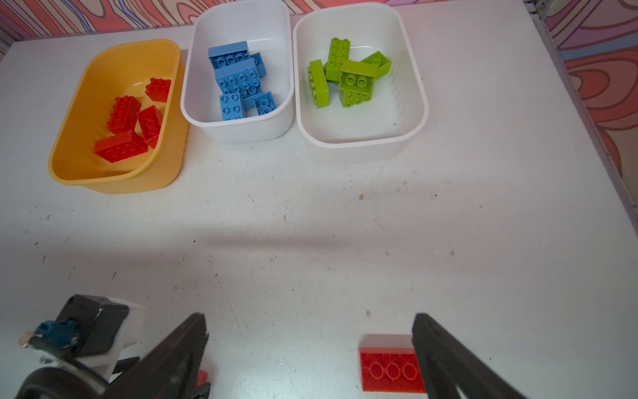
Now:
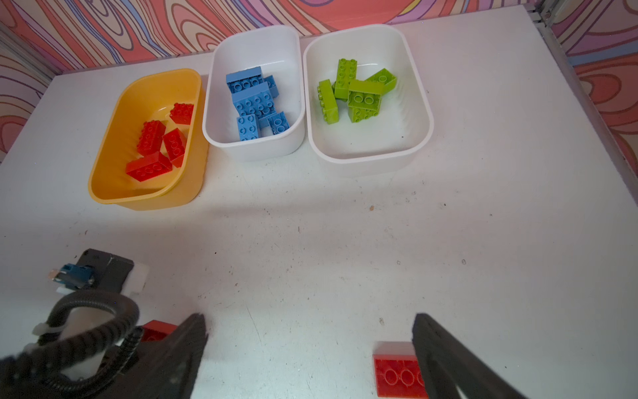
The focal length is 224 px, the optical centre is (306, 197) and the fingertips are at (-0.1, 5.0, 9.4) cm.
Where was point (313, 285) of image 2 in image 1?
[298, 276]
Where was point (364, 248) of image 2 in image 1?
[352, 238]
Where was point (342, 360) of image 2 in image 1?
[327, 354]
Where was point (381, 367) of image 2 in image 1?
[367, 361]
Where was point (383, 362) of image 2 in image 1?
[369, 355]
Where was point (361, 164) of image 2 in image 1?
[352, 149]
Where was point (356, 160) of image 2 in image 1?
[347, 145]
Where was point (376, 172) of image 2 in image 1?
[367, 159]
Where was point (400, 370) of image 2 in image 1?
[386, 364]
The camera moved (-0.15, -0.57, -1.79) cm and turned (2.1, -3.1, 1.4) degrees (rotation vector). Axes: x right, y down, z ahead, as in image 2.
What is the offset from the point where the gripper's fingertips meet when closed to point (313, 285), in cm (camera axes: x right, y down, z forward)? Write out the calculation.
Same point in image 1: (298, 276)
Lens distortion: small
With the camera's turn undone = (298, 276) rotated by (-2.1, 3.1, -1.4) degrees = (312, 285)
Parallax in x = 312 - 313 = -1 px, too small to triangulate
Depth by eye: about 29.6 cm
Right of the camera: about 0.9 cm
Down from the camera: about 10.9 cm
From the fingertips = (right, down, depth) - fingertips = (0.9, 10.9, 29.6) - (-0.1, 5.0, 9.4) = (1.0, 5.9, 20.2) cm
Between the fingers? no
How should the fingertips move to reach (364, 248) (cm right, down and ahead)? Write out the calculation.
Same point in image 1: (352, 238)
Lens distortion: small
With the camera's turn undone = (352, 238) rotated by (-2.1, 3.1, -1.4) degrees = (366, 246)
Parallax in x = 366 - 364 = 2 px, too small to triangulate
Depth by eye: about 30.4 cm
Right of the camera: about 7.8 cm
Down from the camera: about 6.4 cm
From the fingertips = (right, down, depth) - fingertips = (7.8, 6.4, 30.4) - (-0.1, 5.0, 9.4) = (7.9, 1.4, 21.0) cm
Between the fingers? no
